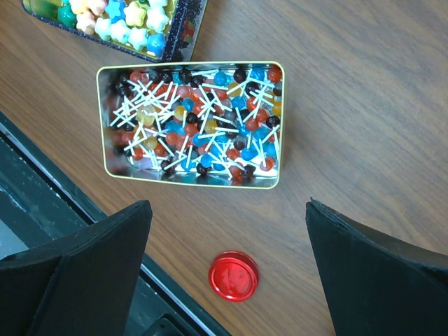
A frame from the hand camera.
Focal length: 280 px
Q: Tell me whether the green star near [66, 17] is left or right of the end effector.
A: Left
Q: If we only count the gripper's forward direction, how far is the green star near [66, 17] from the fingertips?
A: 24.8 centimeters
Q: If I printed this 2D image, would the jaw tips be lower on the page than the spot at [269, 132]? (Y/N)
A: Y
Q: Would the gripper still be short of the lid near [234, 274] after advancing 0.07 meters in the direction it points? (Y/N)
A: N
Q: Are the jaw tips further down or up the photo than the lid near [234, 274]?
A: Up
